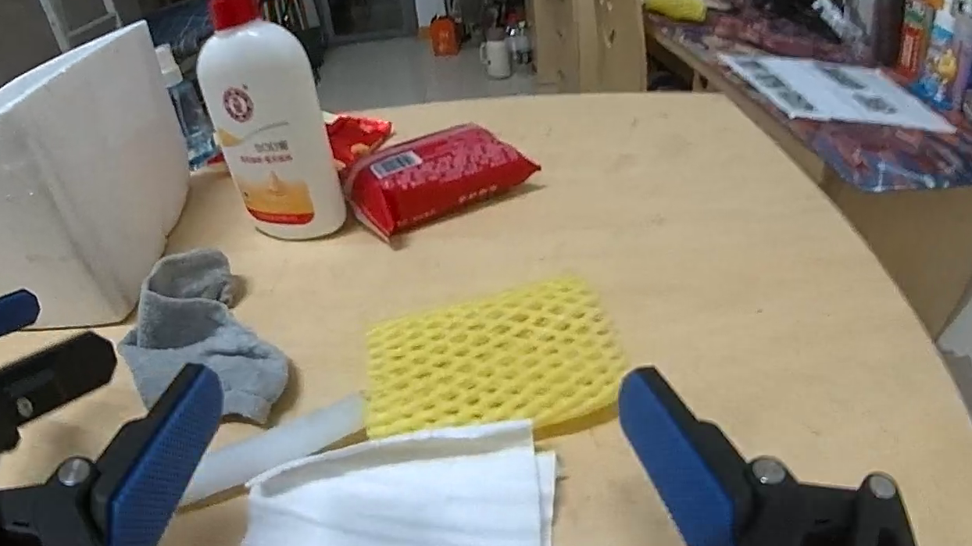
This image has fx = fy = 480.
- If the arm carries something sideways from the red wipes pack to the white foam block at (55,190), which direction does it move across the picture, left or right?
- left
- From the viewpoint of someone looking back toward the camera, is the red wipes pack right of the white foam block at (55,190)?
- no
